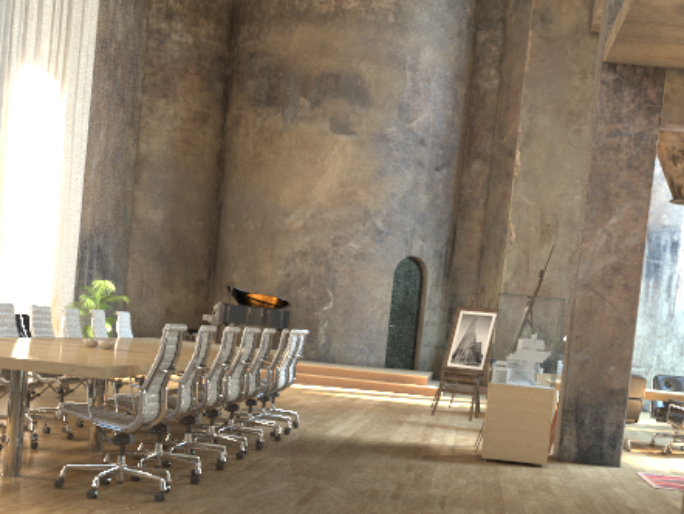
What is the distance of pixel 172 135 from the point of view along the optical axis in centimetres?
2804

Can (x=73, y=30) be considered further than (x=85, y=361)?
Yes

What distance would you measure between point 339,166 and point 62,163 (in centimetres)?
644

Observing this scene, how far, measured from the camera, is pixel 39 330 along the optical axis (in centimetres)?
1151

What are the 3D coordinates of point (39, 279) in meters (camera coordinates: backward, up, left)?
(-21.67, -0.37, 4.76)

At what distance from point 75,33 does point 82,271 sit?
169 inches

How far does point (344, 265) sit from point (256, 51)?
15.5ft

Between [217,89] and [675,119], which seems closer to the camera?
[675,119]

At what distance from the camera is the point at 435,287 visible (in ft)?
91.8

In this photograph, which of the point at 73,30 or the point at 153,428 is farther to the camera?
the point at 73,30

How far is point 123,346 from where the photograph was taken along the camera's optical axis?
11.2 meters

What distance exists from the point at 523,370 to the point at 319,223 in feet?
17.1

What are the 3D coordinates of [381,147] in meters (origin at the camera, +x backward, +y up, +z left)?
(-27.17, 2.10, -0.78)

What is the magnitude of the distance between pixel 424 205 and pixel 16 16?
10282mm

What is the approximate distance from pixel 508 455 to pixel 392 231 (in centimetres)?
1514

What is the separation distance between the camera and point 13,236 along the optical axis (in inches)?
792

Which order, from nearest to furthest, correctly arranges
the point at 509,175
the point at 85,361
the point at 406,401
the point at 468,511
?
the point at 85,361 → the point at 468,511 → the point at 406,401 → the point at 509,175

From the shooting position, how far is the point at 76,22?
22.7 meters

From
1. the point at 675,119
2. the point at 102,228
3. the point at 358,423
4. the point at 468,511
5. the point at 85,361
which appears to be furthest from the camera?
the point at 102,228

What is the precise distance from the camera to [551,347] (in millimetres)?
51555

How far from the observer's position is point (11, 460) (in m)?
8.20

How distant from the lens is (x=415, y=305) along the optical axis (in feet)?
91.2

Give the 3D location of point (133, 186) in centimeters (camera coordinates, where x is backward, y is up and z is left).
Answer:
(-2763, 136, 415)
